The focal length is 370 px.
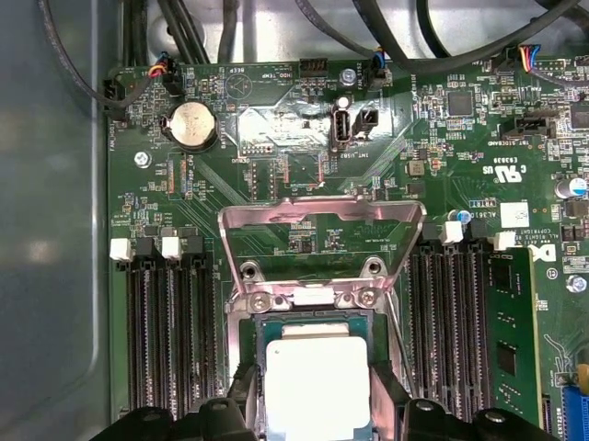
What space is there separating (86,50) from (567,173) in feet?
0.73

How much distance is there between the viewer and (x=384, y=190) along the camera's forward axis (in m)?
0.17

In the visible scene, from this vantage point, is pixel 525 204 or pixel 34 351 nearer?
pixel 34 351

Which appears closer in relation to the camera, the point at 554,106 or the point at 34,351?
the point at 34,351

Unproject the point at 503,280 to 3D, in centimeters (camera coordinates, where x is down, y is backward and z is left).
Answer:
(2.3, -14.7, -8.6)

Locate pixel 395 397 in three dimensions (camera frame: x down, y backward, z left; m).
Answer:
(0.056, -0.116, -0.033)

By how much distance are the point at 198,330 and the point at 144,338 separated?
0.02 metres

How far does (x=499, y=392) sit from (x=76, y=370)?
6.74 inches

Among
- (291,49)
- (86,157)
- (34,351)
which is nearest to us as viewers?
(34,351)

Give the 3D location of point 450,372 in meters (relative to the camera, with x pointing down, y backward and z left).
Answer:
(0.065, -0.159, -0.069)

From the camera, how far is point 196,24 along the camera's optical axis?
0.19 m

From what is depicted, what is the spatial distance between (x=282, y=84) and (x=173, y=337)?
0.405 feet

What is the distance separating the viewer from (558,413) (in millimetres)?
162

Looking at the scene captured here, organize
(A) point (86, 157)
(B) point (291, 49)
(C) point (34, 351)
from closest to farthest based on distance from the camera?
(C) point (34, 351)
(A) point (86, 157)
(B) point (291, 49)

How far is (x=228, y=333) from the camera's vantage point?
6.28 inches

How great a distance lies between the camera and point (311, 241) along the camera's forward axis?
164 mm

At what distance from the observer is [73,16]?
0.14 m

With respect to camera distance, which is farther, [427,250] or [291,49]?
[291,49]

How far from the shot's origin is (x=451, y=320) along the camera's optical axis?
16.0cm

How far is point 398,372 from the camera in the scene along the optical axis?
0.527 feet

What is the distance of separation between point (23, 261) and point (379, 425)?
0.14 meters

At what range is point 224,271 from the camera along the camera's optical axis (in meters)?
0.16

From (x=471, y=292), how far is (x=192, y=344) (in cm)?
12.4
